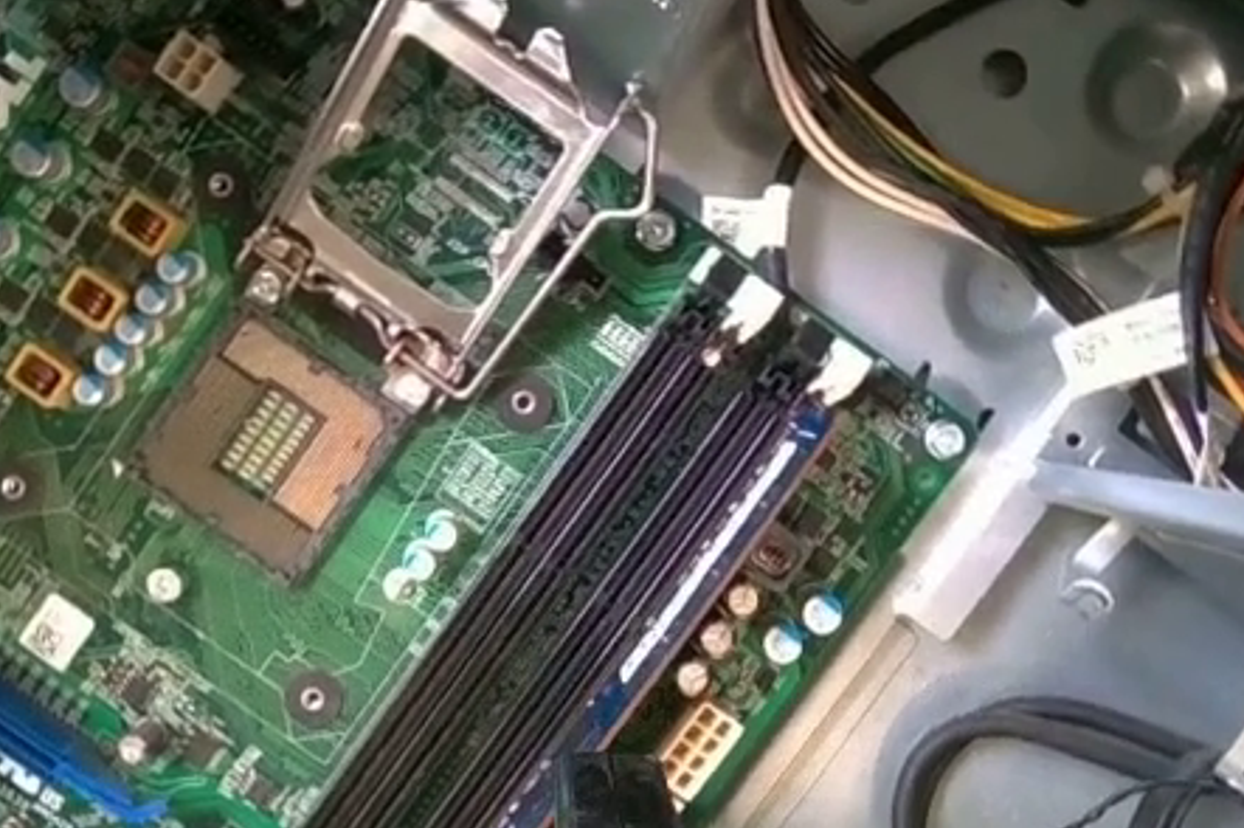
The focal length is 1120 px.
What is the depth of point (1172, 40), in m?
0.23
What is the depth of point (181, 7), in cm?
22.0
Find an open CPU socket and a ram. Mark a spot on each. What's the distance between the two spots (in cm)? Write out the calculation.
Open CPU socket: at (268, 426), depth ~ 22.5 cm
Ram: at (733, 525), depth ~ 21.1 cm
Difference in the image plane ~ 9.3 cm
Depth difference = 22.5 - 21.1 = 1.4 cm
Distance = sqrt(difference in the image plane**2 + depth difference**2) = sqrt(9.3**2 + 1.4**2) = 9.4 cm
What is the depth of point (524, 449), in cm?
22.6
